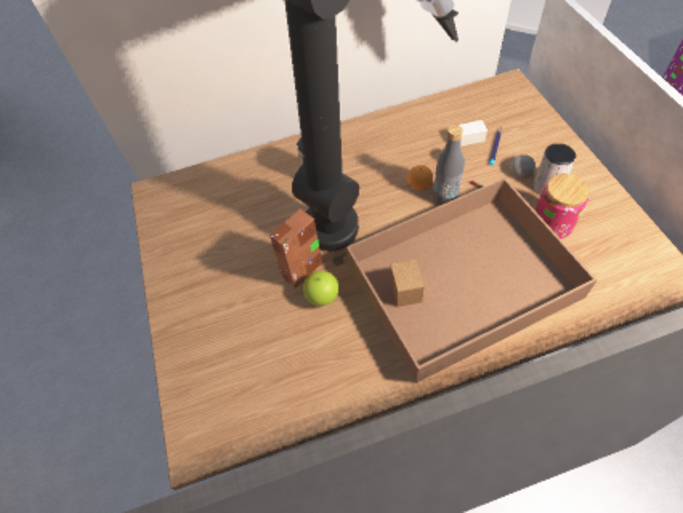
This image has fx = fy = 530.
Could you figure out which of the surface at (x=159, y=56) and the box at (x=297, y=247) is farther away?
surface at (x=159, y=56)
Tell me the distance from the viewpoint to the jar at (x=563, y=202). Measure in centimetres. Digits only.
108
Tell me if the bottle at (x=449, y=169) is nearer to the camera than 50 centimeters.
Nope.
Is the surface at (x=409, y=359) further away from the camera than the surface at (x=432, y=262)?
Nope.
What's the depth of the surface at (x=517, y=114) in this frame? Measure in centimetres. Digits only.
140
